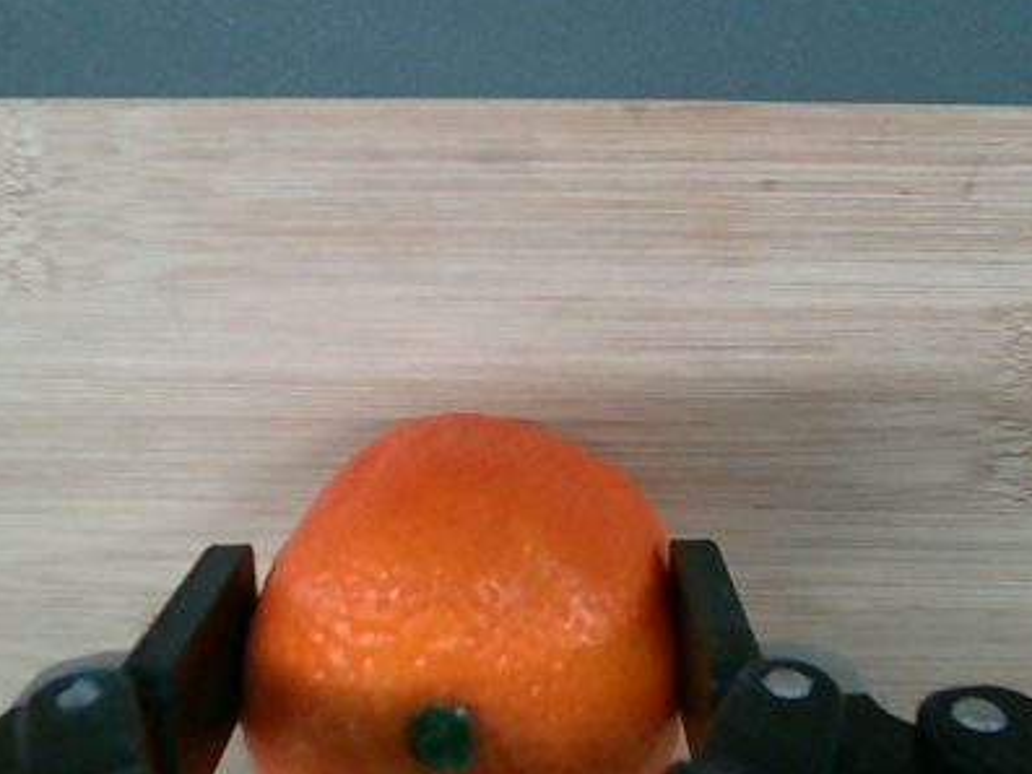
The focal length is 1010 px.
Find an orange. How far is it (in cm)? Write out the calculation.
Pixel: (458, 666)
Opposite edges: (250, 637), (671, 637)
Size in pixels = 671 - 250 = 421 px
Physical size ~ 6.0 cm
Depth = focal length * physical size / size in pixels = 1010 * 6.0 / 421 = 14.4 cm
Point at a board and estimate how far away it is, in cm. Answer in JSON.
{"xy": [983, 375], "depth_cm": 18.2}
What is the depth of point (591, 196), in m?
0.181
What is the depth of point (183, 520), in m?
0.188
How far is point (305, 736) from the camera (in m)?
0.134
